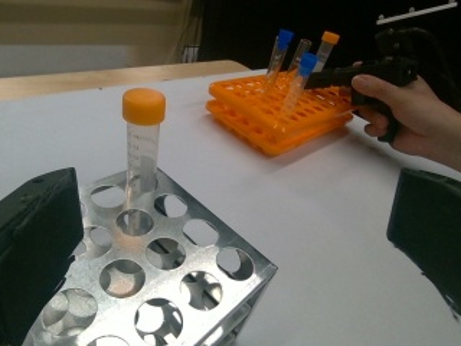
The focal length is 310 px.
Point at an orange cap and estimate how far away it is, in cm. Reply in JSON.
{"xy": [143, 100], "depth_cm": 14.7}
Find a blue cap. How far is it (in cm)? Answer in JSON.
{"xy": [309, 59], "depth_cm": 30.8}
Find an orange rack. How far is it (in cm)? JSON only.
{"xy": [245, 108], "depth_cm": 37.3}
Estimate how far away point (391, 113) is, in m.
0.407
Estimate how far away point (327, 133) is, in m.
0.480
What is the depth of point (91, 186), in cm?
16.9
